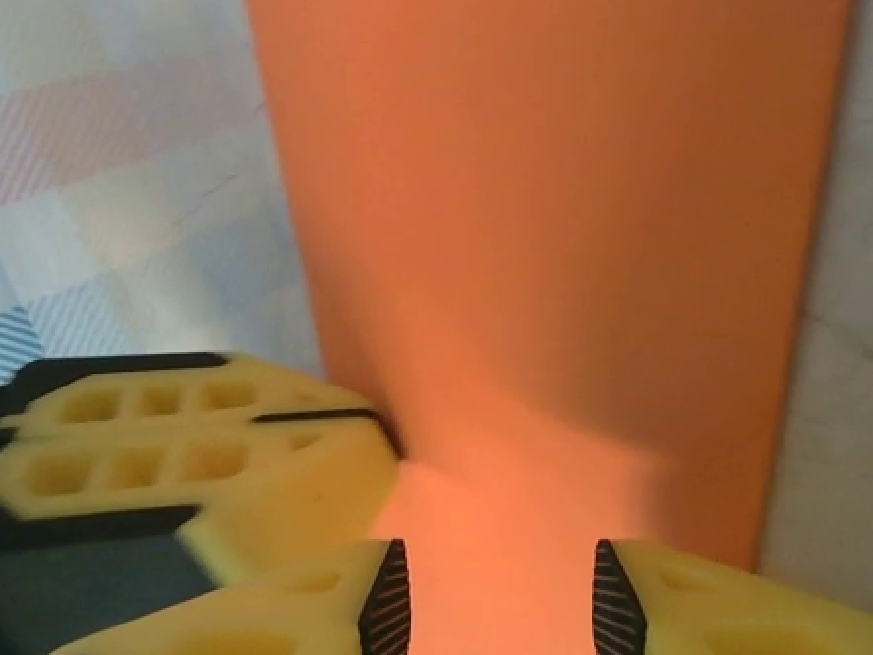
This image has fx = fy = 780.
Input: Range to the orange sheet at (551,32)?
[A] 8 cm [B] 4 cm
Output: A
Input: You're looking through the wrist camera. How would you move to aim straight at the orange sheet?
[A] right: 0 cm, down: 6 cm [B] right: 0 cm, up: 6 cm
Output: B
